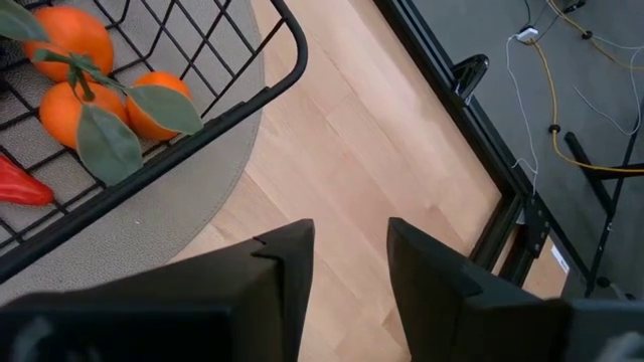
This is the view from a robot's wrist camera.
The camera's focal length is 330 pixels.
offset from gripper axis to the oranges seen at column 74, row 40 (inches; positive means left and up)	[6.4, 2.7]
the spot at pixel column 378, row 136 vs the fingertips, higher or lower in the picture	higher
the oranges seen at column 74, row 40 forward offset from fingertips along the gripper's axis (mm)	124
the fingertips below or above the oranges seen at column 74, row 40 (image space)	below
